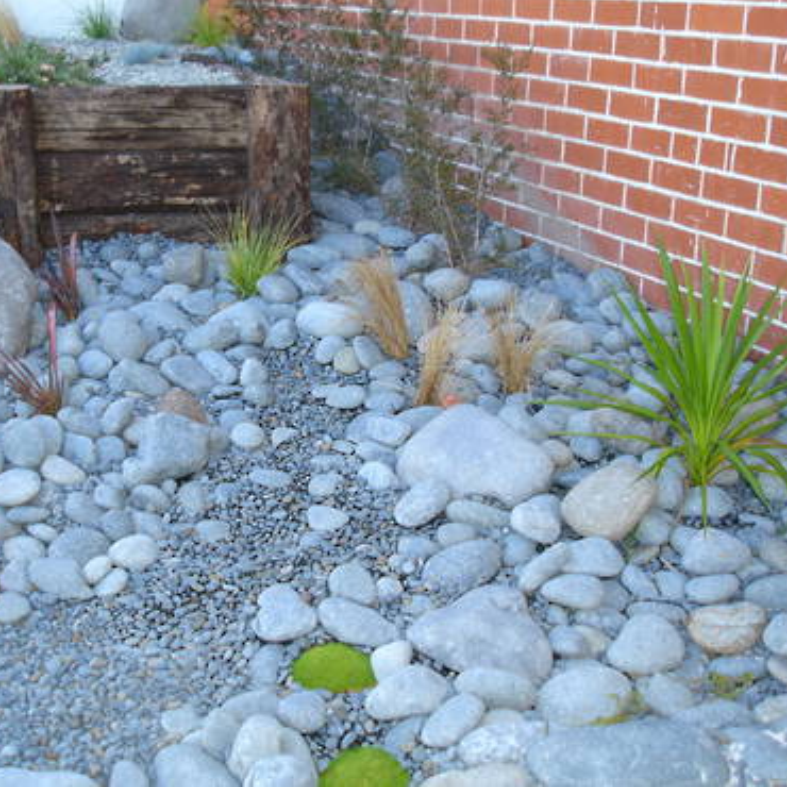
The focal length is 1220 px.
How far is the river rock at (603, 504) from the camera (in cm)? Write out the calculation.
Edges: (640, 463), (580, 536)
True size ~ 21.9 cm
Apparent size = sqrt((640 - 580)**2 + (536 - 463)**2) = 94 px
Distance = focal length * true size / apparent size = 1220 * 21.9 / 94 = 284.2 cm
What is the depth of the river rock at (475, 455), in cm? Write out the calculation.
Edges: (407, 441), (552, 480)
True size ~ 37.8 cm
Apparent size = sqrt((552 - 407)**2 + (480 - 441)**2) = 150 px
Distance = focal length * true size / apparent size = 1220 * 37.8 / 150 = 307.4 cm
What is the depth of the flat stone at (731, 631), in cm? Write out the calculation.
Edges: (687, 630), (767, 620)
True size ~ 16.8 cm
Apparent size = sqrt((767 - 687)**2 + (630 - 620)**2) = 81 px
Distance = focal length * true size / apparent size = 1220 * 16.8 / 81 = 253.0 cm
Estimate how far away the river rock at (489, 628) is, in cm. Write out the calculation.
Edges: (407, 630), (552, 652)
True size ~ 30.5 cm
Apparent size = sqrt((552 - 407)**2 + (652 - 630)**2) = 147 px
Distance = focal length * true size / apparent size = 1220 * 30.5 / 147 = 253.1 cm
